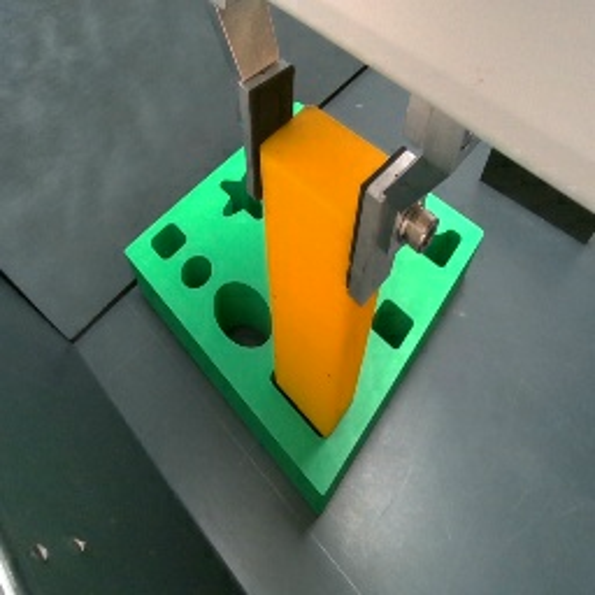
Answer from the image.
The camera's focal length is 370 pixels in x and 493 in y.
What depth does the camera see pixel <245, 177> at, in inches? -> about 14.4 in
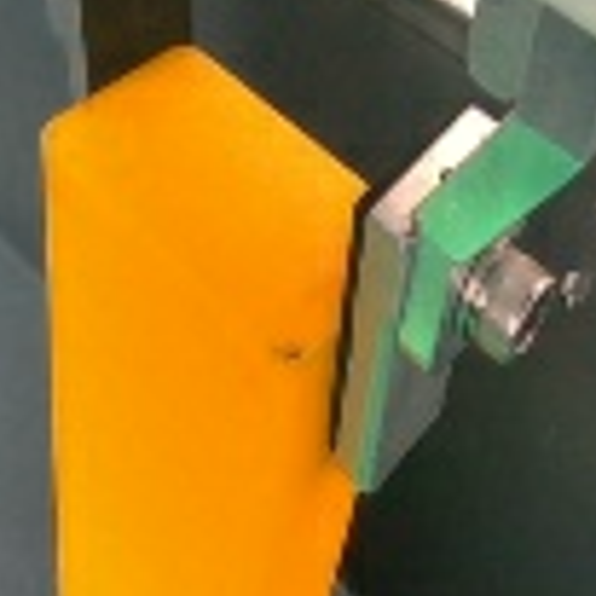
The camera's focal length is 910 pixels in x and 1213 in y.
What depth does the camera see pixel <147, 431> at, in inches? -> about 5.9 in
